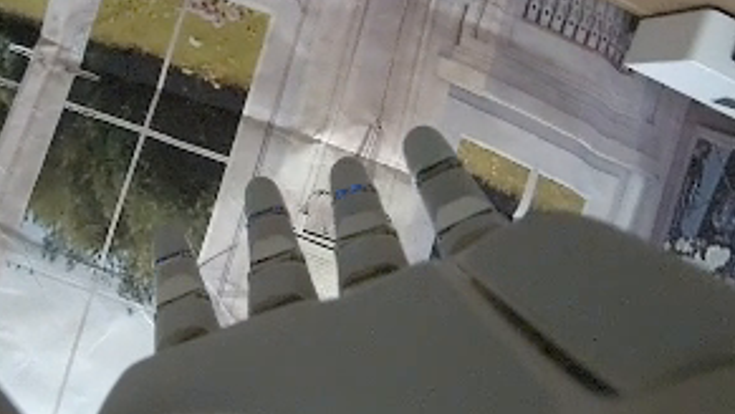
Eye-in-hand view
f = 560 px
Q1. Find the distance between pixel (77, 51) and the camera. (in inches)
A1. 16.9 in

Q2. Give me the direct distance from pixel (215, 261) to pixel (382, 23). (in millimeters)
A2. 240 mm

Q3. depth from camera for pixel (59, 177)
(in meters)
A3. 0.413 m

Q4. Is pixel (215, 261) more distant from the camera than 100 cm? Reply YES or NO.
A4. NO

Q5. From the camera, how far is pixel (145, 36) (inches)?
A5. 17.5 in

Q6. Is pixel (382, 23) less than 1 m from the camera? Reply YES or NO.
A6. YES

